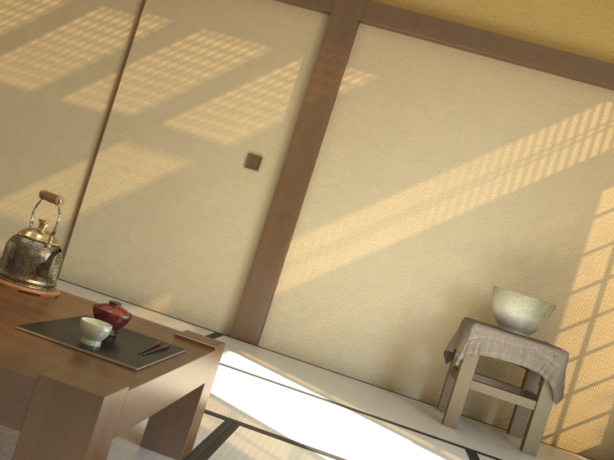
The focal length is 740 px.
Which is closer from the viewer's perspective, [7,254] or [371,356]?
[7,254]

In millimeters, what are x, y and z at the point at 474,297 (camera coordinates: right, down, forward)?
(1062, 428, 4739)

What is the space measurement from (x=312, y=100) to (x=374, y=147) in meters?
0.51

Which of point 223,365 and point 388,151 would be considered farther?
point 388,151

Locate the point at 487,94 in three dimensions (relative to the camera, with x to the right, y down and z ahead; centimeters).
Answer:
(115, -87, 480)

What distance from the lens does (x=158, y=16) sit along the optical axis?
16.6ft

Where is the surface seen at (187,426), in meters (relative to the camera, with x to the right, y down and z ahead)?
(-0.35, 0.58, 2.16)

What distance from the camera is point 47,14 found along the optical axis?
17.0ft

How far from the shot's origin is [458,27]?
477cm

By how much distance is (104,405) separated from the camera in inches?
51.7

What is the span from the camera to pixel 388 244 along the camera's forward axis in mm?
4815

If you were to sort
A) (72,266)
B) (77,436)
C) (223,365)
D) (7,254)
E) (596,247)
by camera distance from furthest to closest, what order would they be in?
(72,266) > (596,247) > (223,365) > (7,254) > (77,436)

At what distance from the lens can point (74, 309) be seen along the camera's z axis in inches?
83.3

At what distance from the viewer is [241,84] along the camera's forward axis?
4984 mm

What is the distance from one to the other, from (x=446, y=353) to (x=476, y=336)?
550 mm

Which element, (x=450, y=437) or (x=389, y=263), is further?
(x=389, y=263)

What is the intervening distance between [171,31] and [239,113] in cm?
75

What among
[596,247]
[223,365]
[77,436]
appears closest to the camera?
[77,436]

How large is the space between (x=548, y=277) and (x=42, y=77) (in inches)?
144

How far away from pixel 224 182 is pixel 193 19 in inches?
44.9

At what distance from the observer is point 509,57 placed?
4731 mm

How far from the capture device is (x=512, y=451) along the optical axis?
3961mm

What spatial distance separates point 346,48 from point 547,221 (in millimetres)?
1692
